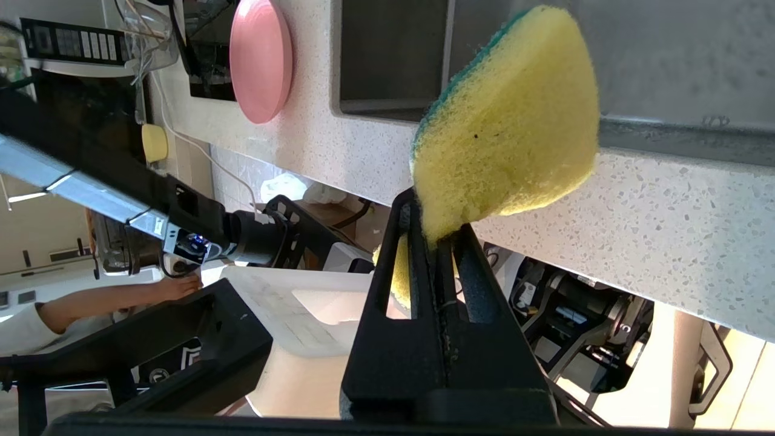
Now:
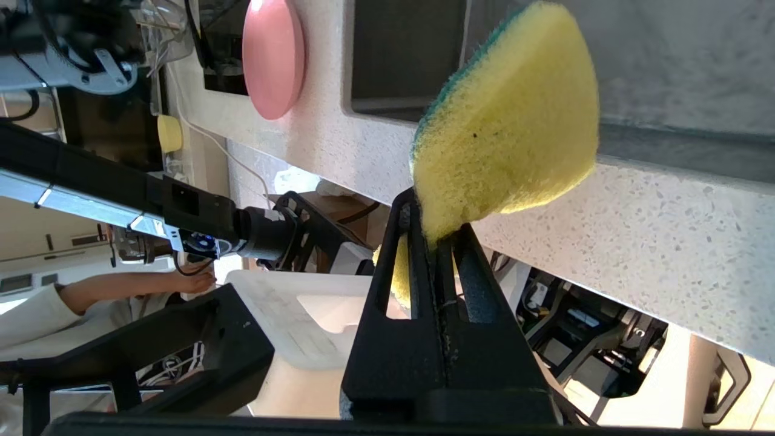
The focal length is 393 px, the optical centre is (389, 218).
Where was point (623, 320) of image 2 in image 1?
[610, 315]
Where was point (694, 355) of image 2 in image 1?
[678, 348]
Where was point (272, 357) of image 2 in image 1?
[270, 346]
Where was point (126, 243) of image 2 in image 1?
[111, 254]
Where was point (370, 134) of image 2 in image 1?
[360, 133]
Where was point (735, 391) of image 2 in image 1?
[719, 380]
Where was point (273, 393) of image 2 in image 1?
[272, 382]
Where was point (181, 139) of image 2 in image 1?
[167, 148]
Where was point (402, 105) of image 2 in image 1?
[391, 106]
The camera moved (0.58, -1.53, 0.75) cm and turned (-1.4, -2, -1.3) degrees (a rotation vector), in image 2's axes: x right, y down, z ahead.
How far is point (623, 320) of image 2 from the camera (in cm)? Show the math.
Match in image 1: (610, 315)
Lens distortion: small
With the camera's turn undone = (610, 315) rotated by (1.4, 2, 1.3) degrees = (625, 312)
Parallax in y = 312 - 320 = -8 px, too small to triangulate
Depth ≈ 95.7 cm
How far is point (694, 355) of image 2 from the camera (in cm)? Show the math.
Match in image 1: (678, 348)
Lens distortion: small
With the camera's turn undone = (678, 348) rotated by (1.4, 2, 1.3) degrees = (694, 348)
Parallax in y = 348 - 355 = -7 px, too small to triangulate
Depth ≈ 81.4 cm
